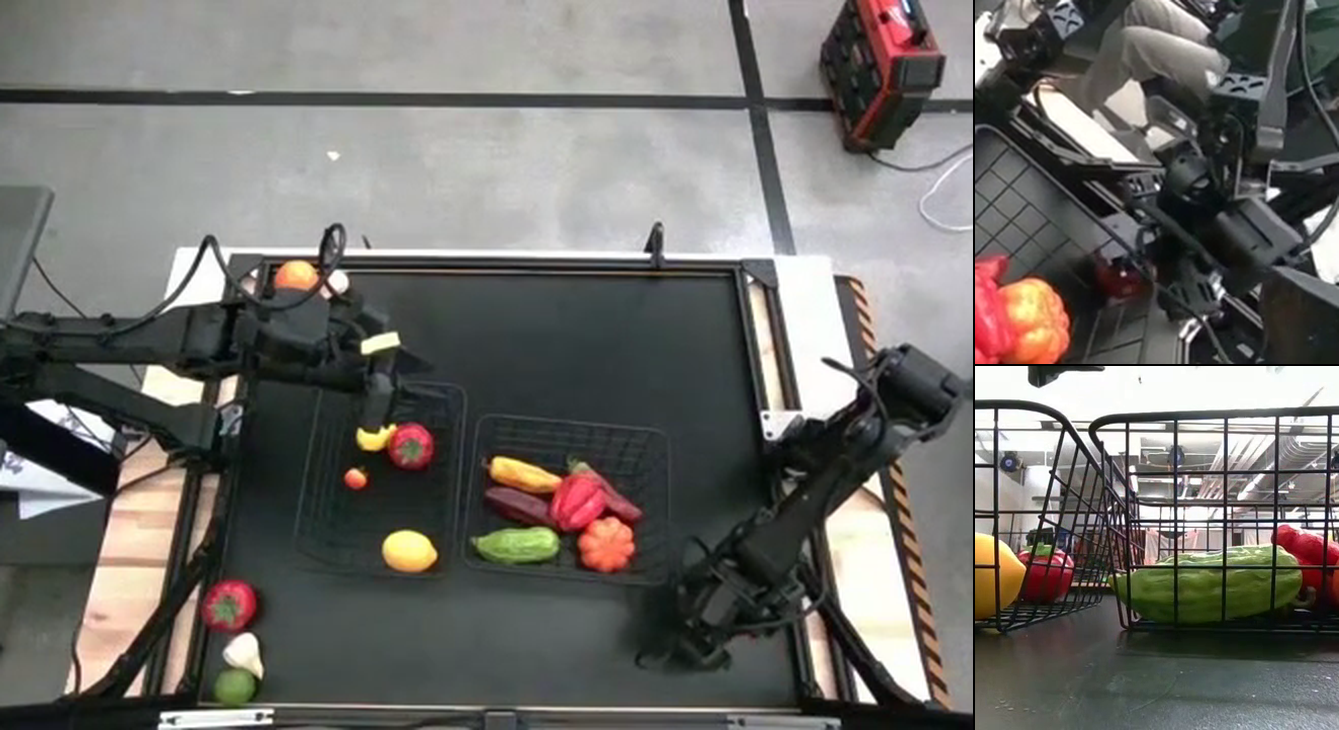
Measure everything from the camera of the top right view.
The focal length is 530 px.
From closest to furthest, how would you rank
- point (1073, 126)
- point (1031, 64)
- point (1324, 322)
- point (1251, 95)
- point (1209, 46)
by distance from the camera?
point (1324, 322) < point (1251, 95) < point (1031, 64) < point (1073, 126) < point (1209, 46)

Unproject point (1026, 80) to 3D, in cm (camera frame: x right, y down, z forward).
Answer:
(-15.9, -12.5, 63.5)

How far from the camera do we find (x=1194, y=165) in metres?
0.515

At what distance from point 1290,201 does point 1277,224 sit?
20.8cm

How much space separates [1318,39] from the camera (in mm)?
1692

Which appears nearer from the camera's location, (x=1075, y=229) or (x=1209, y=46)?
(x=1075, y=229)

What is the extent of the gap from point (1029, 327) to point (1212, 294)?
0.684 ft

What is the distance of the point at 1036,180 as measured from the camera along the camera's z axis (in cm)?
65.1

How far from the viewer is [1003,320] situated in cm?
40.4

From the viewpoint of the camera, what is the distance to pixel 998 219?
0.561 m

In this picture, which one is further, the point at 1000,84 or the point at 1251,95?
the point at 1000,84

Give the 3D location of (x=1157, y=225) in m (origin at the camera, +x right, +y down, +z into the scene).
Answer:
(-0.002, 0.045, 0.553)

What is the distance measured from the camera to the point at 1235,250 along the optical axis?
19.80 inches

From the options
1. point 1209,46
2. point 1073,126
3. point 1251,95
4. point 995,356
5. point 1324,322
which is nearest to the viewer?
point 1324,322

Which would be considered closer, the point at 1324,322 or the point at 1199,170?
the point at 1324,322

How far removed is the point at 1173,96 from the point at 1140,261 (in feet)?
5.185

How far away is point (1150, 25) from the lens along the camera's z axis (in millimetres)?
2004

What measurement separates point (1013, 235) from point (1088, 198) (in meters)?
0.163

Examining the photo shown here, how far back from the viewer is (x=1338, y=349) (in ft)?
0.304

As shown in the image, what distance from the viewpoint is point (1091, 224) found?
68.5 centimetres

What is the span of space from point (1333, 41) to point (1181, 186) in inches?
52.36

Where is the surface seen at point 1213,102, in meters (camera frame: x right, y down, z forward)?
(0.047, -0.070, 0.494)

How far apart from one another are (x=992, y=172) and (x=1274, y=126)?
305 millimetres
